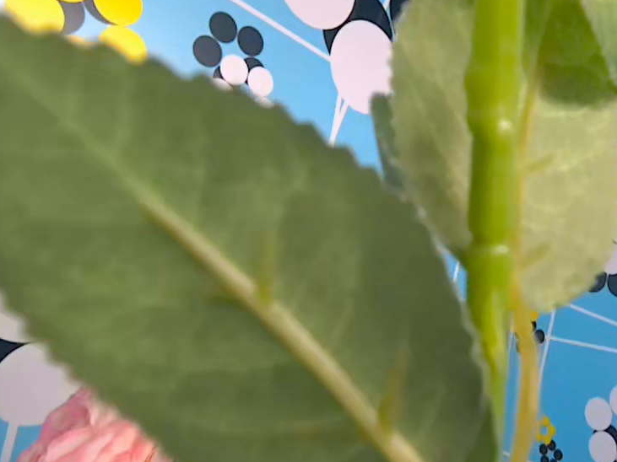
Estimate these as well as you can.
How far back from the lens is pixel (62, 25)?
Answer:
about 0.466m
how far past pixel (89, 440) is pixel (310, 102), depth-wise
Answer:
about 0.333m
Please tell me the depth of pixel (12, 385) as seen from the camera.
Answer:
about 0.466m
Say whether pixel (349, 82) is located less than 0.3m from the camera that shot this. Yes or no?
Answer:
no
Less than 0.4m from the camera: is that where pixel (161, 34) is? Yes or no?
Answer:
no
How far away does pixel (274, 76) sit from the point where this was shot?
Answer:
about 0.559m
Find the distance between pixel (310, 102) and pixel (89, 440).
Answer:
about 0.395m
